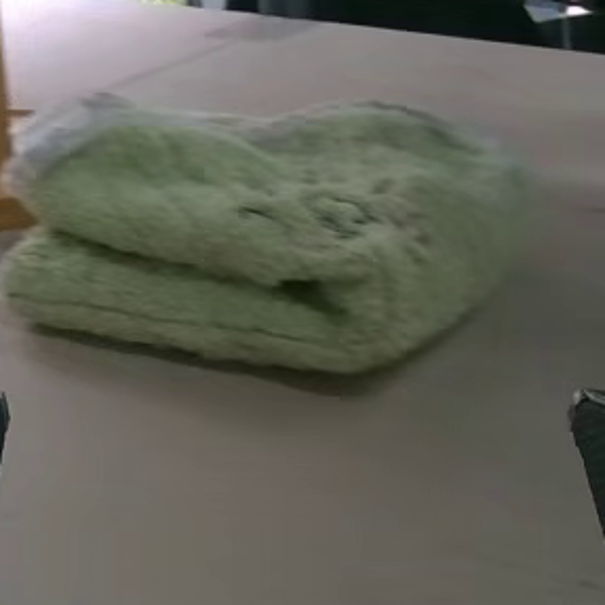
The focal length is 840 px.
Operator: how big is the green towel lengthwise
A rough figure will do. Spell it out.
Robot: six inches
